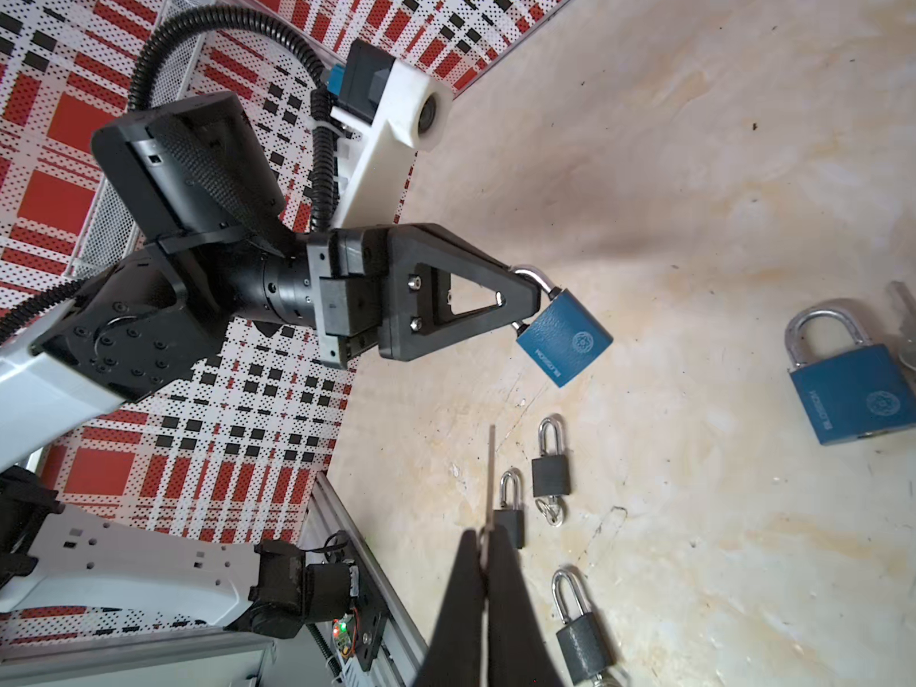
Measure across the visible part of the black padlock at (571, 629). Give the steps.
Actual size ≈ 2.9 cm
Opposite edges: (556, 634), (596, 621)
Size in pixels = √((596 - 556)² + (634 - 621)²) = 42 px
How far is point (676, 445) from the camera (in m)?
0.243
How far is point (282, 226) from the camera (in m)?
0.214
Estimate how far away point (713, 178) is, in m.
0.269
